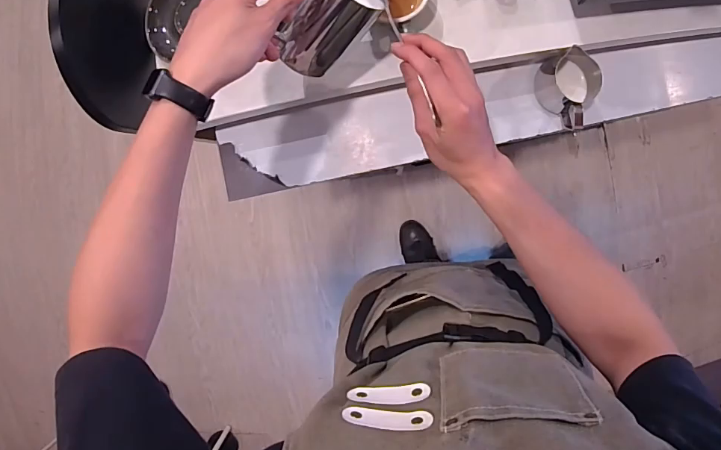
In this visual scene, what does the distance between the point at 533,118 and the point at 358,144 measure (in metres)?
0.253

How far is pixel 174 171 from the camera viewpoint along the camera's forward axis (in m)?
0.333

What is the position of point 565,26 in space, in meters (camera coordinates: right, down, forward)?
(0.263, -0.248, 0.505)

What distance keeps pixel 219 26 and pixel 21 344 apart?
2185 millimetres

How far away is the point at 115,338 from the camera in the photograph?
1.037 ft

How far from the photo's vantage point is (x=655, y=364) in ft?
1.032

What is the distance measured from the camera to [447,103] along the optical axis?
396 mm

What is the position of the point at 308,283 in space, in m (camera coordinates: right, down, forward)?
(-0.169, 0.195, 1.504)

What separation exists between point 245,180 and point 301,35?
282 millimetres

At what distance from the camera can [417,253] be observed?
143.4cm

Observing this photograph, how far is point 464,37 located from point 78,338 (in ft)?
1.742

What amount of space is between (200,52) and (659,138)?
152.4 centimetres

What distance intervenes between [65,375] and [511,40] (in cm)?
59.1

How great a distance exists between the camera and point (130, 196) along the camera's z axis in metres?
0.308

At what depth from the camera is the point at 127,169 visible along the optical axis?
1.014 ft

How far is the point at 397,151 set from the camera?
2.110 feet

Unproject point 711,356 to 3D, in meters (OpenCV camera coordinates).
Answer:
(1.315, 0.551, 1.321)

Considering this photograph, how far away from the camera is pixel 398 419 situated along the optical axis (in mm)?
310
